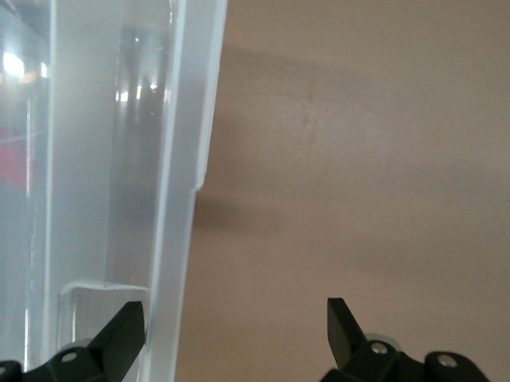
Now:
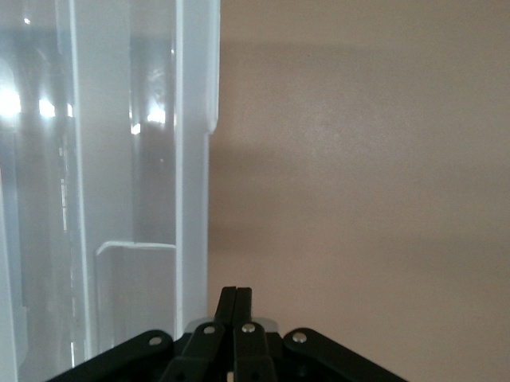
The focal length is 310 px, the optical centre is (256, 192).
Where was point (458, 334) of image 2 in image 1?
[473, 357]
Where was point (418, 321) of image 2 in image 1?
[441, 344]
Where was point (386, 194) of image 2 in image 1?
[433, 229]
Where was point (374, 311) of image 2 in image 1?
[404, 333]
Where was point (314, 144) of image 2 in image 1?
[377, 176]
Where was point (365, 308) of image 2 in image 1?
[397, 330]
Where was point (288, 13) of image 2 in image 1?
[374, 45]
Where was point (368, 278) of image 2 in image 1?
[405, 303]
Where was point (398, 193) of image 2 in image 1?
[444, 229]
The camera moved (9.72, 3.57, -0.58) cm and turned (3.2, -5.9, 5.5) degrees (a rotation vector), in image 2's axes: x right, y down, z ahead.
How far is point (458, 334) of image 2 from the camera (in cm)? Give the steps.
Same point in image 1: (473, 357)
Lens distortion: small
Corrected for the turn = (473, 357) rotated by (-3.2, 5.9, -5.5) degrees = (551, 370)
Disparity in x = 551 - 458 = 93 px
Pixels from centre = 551 - 256 = 295 px
Depth = (focal length * move right - pixels from centre * move ahead) / disparity = (310 * 9.72 - 295 * (-0.58)) / 93 = (3013.2 - (-171.1)) / 93 = 3184.3 / 93 = 34.2 cm
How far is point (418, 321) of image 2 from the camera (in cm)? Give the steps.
Same point in image 1: (441, 344)
Lens distortion: small
Corrected for the turn = (441, 344) rotated by (-3.2, 5.9, -5.5) degrees = (510, 356)
Disparity in x = 510 - 418 = 92 px
Pixels from centre = 510 - 256 = 254 px
Depth = (focal length * move right - pixels from centre * move ahead) / disparity = (310 * 9.72 - 254 * (-0.58)) / 92 = (3013.2 - (-147.32)) / 92 = 3160.52 / 92 = 34.4 cm
